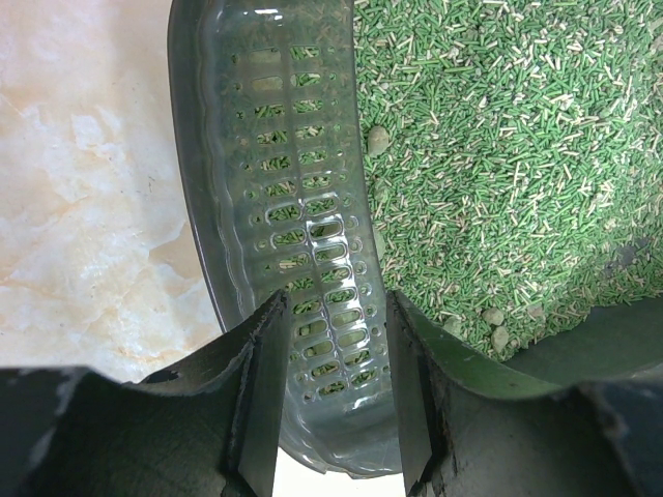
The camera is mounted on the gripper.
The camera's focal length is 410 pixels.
Going straight from the litter at pixel 497,155 to the spot at 300,45 covers 12.3 centimetres.
From the lens, the litter at pixel 497,155 is about 21.8 centimetres away.
From the viewpoint, the spot at 583,210 is farther than the spot at 284,48 by approximately 7.7 centimetres.
Between the spot at 300,45 and the spot at 498,89, the lens is nearest to the spot at 300,45.
